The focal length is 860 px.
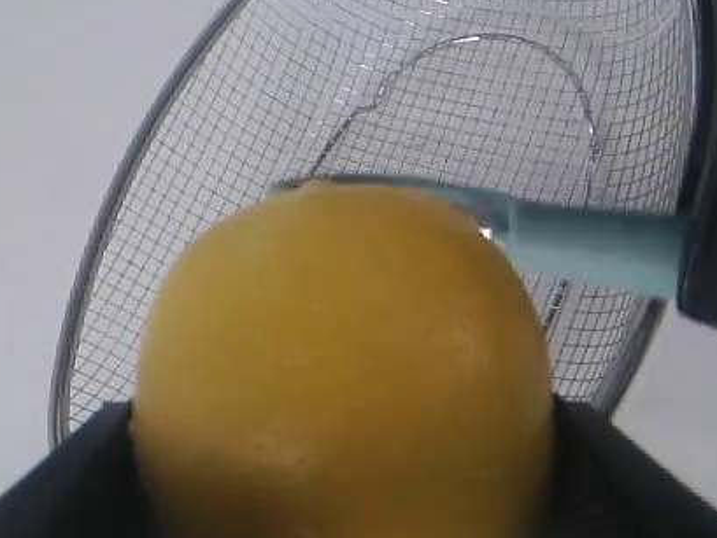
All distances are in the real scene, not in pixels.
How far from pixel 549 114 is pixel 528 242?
0.196 meters

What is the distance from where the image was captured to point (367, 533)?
3.79 inches

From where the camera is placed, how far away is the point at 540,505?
108mm

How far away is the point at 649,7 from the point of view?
314 mm

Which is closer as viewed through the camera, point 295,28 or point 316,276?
point 316,276

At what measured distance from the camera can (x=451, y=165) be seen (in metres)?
0.368

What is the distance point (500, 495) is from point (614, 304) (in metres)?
0.218

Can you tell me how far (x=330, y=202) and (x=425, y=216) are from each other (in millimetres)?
12

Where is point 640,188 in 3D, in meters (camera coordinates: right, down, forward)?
(0.104, -0.030, 0.323)

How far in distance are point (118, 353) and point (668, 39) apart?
0.238 metres

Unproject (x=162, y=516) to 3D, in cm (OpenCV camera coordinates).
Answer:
(-2.4, 3.0, 10.5)

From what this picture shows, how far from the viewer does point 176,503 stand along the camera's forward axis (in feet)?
0.338

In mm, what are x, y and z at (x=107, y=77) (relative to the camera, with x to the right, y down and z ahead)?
(-146, -111, 494)

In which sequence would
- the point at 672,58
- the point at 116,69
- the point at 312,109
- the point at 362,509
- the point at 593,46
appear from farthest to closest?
the point at 116,69, the point at 312,109, the point at 593,46, the point at 672,58, the point at 362,509

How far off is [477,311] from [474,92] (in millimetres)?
289

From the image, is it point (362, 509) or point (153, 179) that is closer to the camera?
point (362, 509)

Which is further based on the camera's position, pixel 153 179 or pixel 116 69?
pixel 116 69

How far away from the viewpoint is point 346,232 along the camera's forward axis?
10.4cm

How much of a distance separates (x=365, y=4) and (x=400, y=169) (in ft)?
0.252

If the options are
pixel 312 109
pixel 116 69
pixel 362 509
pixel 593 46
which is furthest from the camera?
pixel 116 69

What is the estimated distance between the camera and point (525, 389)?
10.5 cm

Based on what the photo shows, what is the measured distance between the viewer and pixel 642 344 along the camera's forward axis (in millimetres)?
254

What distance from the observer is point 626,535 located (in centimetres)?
9.1
